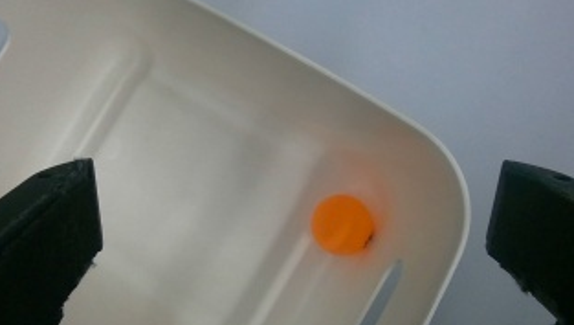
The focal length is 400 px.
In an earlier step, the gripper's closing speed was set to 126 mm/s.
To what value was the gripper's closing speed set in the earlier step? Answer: 126 mm/s.
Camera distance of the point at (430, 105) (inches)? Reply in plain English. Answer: Its depth is about 11.6 inches.
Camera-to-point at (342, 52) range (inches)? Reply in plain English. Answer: Roughly 11.8 inches from the viewpoint.
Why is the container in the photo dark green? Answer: It is not green; it is off-white.
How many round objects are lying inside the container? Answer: There is one round object inside the container.
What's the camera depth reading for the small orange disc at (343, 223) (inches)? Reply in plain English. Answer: It's roughly 10.7 inches from the lens.
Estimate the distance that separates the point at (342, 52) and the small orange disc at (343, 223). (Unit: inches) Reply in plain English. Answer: 5.0 inches or so.
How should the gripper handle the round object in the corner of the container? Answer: Grasp it gently, avoiding the container walls.
